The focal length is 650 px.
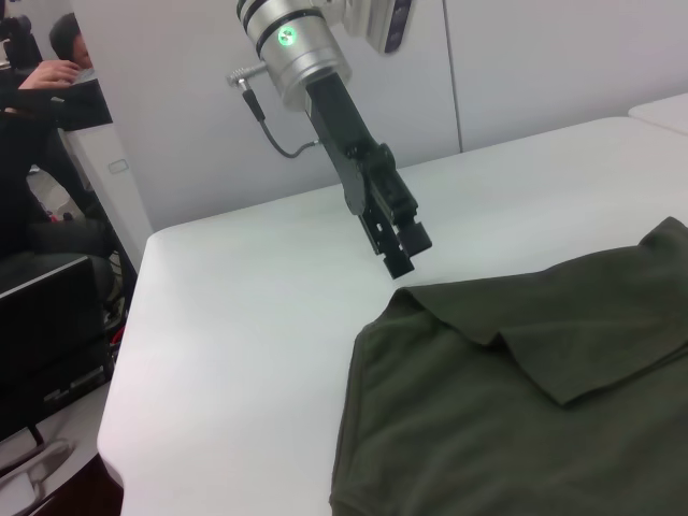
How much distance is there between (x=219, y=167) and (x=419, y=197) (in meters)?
0.242

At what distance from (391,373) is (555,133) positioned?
1.624 feet

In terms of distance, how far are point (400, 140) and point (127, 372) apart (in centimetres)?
44.4

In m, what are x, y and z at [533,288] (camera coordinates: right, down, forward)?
(0.128, 0.021, 0.456)

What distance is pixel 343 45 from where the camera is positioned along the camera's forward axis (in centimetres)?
73.6

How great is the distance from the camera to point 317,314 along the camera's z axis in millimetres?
503

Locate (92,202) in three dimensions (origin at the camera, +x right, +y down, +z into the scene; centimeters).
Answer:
(-73.1, -16.1, 186.6)

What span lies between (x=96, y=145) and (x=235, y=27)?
116.7cm

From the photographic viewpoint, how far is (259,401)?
16.36 inches

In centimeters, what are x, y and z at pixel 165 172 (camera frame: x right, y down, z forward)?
(-21.4, -10.0, 75.6)

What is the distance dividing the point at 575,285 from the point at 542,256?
0.232 ft

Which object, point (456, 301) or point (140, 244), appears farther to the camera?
point (140, 244)

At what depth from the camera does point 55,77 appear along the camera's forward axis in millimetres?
1675

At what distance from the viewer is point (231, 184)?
775 millimetres

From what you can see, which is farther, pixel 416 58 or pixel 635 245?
pixel 416 58

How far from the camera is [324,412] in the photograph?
392 millimetres

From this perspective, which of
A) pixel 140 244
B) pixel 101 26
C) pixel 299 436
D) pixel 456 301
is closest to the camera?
pixel 299 436

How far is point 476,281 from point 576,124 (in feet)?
1.441

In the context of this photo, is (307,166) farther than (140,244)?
No

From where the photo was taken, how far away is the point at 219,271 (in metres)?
0.616

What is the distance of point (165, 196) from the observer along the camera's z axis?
76.9cm

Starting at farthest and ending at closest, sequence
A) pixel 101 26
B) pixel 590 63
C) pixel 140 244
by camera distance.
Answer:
1. pixel 140 244
2. pixel 590 63
3. pixel 101 26

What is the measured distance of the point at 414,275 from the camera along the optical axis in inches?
20.82
